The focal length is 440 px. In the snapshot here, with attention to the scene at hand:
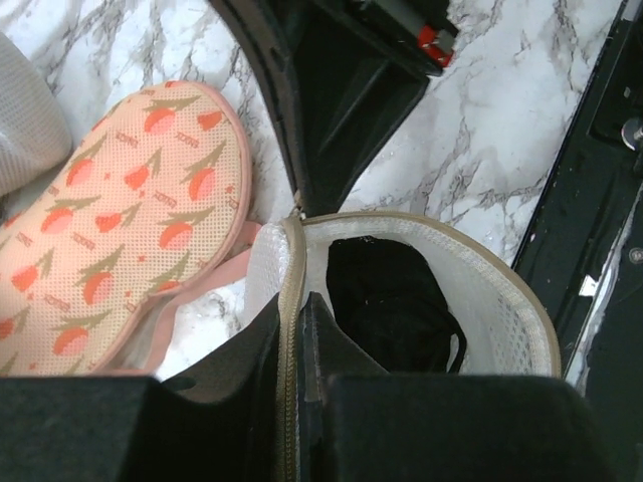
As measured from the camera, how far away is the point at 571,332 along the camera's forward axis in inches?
12.92

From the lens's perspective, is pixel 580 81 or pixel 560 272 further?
pixel 580 81

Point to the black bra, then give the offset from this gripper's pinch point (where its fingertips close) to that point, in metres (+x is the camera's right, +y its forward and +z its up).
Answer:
(386,300), offset (0.060, 0.195, -0.027)

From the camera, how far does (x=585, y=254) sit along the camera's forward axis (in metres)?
0.34

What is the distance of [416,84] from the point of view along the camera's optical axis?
0.597ft

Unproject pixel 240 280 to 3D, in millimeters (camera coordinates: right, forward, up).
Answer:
(-71, 379, -35)

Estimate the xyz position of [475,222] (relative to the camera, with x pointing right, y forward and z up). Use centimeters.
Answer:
(12.6, 35.7, 1.5)

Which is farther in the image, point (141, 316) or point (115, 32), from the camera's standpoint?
point (115, 32)

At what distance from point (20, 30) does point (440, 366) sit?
1.829 feet

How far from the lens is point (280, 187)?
0.39m

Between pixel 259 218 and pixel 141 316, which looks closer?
pixel 141 316

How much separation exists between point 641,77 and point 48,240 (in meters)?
0.50

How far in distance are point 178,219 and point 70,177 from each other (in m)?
0.11

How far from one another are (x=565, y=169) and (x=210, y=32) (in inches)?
13.93

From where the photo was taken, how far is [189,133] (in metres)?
0.36

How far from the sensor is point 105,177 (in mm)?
367

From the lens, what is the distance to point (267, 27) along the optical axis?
0.15 m

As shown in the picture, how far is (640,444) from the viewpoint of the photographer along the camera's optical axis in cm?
30.5
